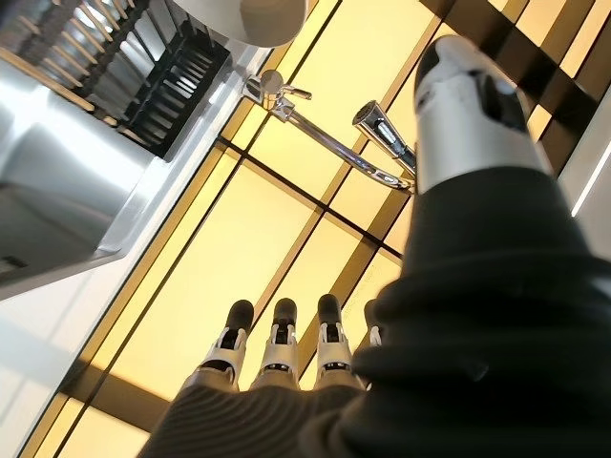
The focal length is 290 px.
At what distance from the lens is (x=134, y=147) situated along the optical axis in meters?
0.47

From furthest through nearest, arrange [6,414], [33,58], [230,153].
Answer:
[230,153] > [6,414] > [33,58]

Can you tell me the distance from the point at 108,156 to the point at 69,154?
0.186 ft

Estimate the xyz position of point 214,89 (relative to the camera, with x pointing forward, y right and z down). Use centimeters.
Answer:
(48.8, -15.0, -24.3)

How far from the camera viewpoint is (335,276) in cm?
71.6

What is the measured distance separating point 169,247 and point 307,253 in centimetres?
30.8

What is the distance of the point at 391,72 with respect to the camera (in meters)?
0.72

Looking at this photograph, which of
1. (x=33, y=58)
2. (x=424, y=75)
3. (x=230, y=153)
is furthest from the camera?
(x=230, y=153)

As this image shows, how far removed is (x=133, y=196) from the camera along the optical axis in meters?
0.48

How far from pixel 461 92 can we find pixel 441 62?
0.01 metres

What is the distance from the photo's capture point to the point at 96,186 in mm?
469

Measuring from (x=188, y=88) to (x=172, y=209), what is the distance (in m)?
0.24

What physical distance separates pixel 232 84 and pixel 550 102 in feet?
2.77

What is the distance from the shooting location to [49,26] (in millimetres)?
258

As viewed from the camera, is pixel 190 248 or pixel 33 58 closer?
pixel 33 58

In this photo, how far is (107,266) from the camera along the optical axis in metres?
0.47

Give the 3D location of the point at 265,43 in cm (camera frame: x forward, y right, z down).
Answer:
(34.2, -4.5, -22.4)

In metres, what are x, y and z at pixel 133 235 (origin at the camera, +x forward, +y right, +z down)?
(0.499, -0.292, 0.001)

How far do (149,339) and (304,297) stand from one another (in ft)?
1.17

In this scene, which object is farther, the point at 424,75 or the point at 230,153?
the point at 230,153

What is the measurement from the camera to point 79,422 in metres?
0.59

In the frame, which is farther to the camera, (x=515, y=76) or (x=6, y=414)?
(x=515, y=76)

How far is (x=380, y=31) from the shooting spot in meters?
0.71
